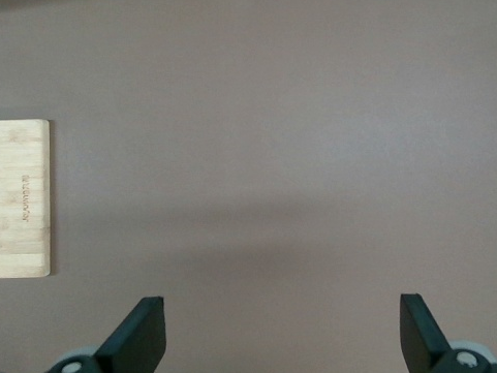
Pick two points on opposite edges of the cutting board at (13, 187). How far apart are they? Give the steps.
True size ≈ 23.5 cm
Opposite edges: (13, 121), (13, 277)
Size in the image = 277 - 121 = 156 px
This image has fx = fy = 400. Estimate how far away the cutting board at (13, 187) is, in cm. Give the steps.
Depth = focal length * true size / size in the image = 400 * 23.5 / 156 = 60.3 cm
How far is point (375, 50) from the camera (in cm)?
60.4
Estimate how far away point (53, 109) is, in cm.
61.6
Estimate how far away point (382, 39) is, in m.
0.604
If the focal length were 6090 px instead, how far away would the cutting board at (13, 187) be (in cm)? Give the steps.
Depth = focal length * true size / size in the image = 6090 * 23.5 / 156 = 917.4 cm
